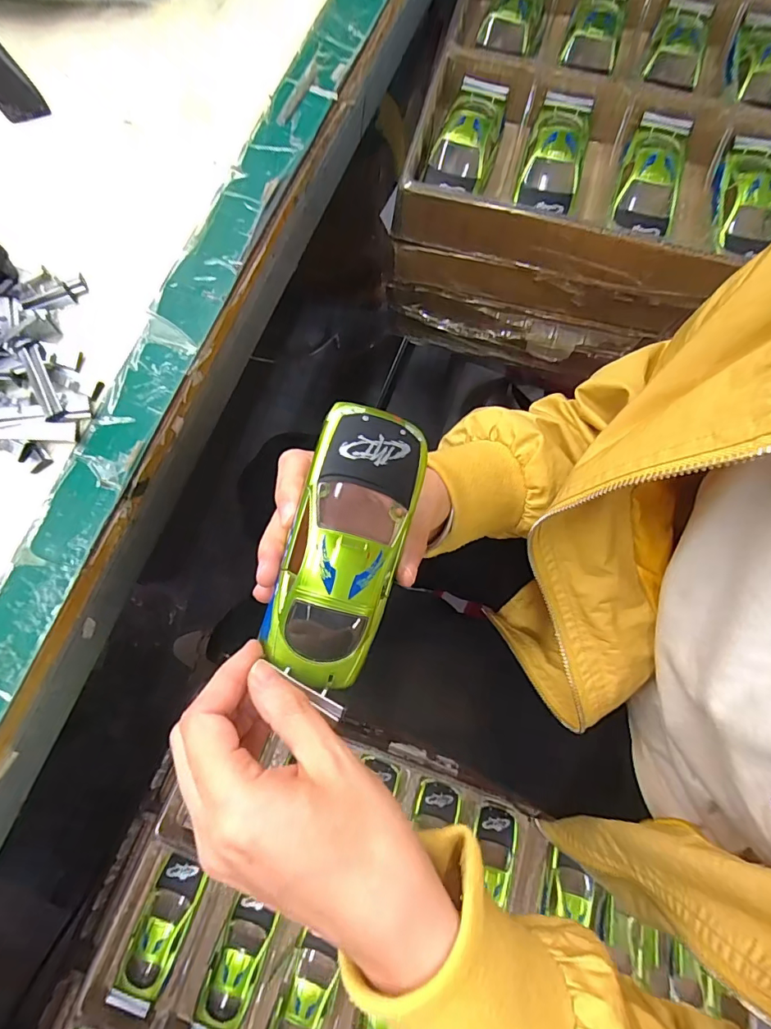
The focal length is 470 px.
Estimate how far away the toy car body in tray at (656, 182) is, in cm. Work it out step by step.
Endpoints: (662, 114), (637, 233)
Physical span ≈ 9.9 cm
Apparent span = √((662 − 637)² + (233 − 114)²) = 122 px
Distance = focal length × physical span / apparent span = 470 × 9.9 / 122 = 38.1 cm
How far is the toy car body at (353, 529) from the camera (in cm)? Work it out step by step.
Endpoints: (385, 412), (302, 684)
Physical span ≈ 12.7 cm
Apparent span = √((385 − 302)² + (684 − 412)²) = 284 px
Distance = focal length × physical span / apparent span = 470 × 12.7 / 284 = 21.0 cm
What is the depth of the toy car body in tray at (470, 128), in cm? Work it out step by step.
Endpoints: (487, 82), (450, 189)
Physical span ≈ 9.8 cm
Apparent span = √((487 − 450)² + (189 − 82)²) = 113 px
Distance = focal length × physical span / apparent span = 470 × 9.8 / 113 = 40.8 cm
